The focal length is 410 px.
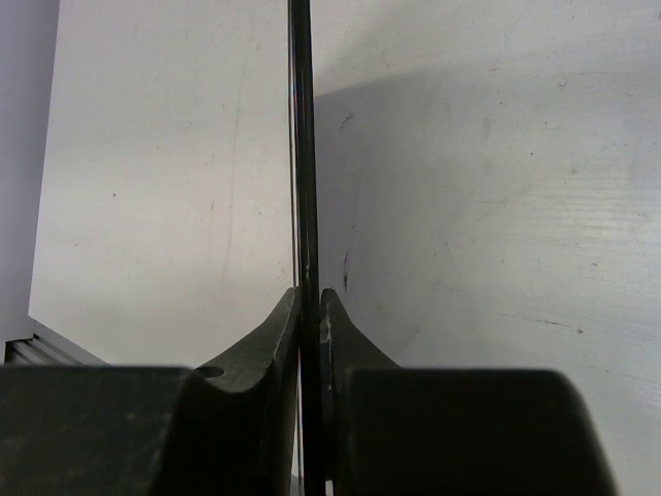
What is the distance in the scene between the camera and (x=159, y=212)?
17.49 inches

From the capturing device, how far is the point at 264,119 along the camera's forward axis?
0.35 m

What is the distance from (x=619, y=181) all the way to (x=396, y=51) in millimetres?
163

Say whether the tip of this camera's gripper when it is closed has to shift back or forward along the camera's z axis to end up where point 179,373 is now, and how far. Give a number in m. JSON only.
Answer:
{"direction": "back", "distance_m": 0.109}

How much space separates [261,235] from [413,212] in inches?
5.52

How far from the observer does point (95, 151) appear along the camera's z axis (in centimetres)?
54.7

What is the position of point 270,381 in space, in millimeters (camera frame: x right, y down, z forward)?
(-12, 25, 79)

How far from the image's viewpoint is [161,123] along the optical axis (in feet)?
1.48

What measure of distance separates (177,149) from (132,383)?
44.0cm

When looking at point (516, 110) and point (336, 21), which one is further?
point (336, 21)

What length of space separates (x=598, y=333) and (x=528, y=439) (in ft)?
0.68

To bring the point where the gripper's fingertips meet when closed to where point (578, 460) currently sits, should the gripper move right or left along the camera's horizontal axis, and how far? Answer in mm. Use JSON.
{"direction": "right", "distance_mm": 25}

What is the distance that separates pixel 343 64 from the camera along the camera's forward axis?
30.4 centimetres

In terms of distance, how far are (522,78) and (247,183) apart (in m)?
0.23

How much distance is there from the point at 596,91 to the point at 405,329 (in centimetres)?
16.9

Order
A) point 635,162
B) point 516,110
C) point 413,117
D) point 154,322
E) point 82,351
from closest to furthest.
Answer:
point 635,162
point 516,110
point 413,117
point 154,322
point 82,351

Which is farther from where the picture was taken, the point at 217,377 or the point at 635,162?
the point at 635,162

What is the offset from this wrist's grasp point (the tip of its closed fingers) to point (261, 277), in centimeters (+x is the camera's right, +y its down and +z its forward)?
(-5.2, 0.3, 19.5)

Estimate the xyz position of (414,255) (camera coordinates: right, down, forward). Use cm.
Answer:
(5.4, 0.1, 26.2)

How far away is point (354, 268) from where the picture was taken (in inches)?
11.39

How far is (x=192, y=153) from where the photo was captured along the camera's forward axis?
0.41m

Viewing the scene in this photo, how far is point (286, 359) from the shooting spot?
0.331ft

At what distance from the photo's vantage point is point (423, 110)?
0.26m

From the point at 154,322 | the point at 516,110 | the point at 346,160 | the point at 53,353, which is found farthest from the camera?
the point at 53,353

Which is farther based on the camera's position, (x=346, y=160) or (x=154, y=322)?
(x=154, y=322)

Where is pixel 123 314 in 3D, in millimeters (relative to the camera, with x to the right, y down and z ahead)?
(-247, 72, 479)

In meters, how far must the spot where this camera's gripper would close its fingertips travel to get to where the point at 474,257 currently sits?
0.13
